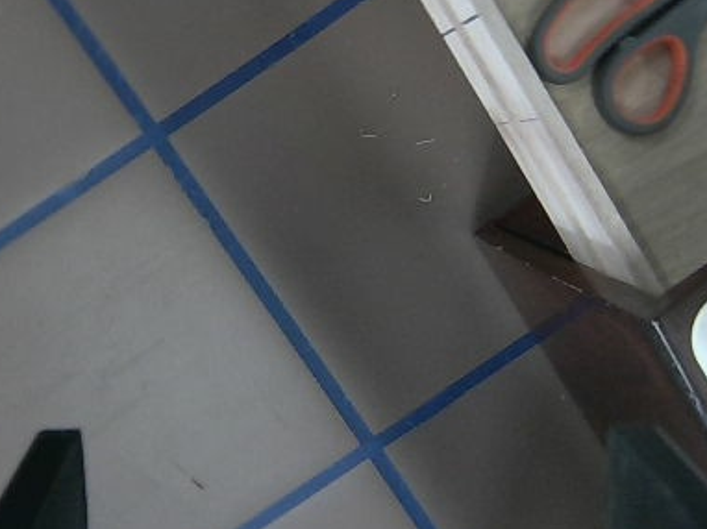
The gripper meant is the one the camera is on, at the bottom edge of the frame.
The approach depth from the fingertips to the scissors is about twenty-four centimetres.
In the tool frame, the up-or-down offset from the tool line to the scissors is eleven centimetres up.
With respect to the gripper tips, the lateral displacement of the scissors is fifteen centimetres right.
